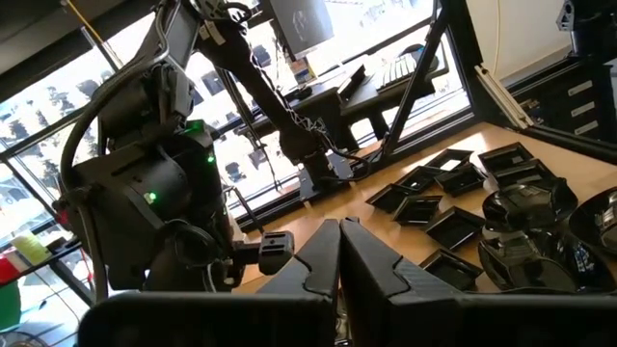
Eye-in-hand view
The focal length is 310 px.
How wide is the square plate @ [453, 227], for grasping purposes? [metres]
About 0.059 metres
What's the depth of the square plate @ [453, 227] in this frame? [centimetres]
About 39.0 centimetres
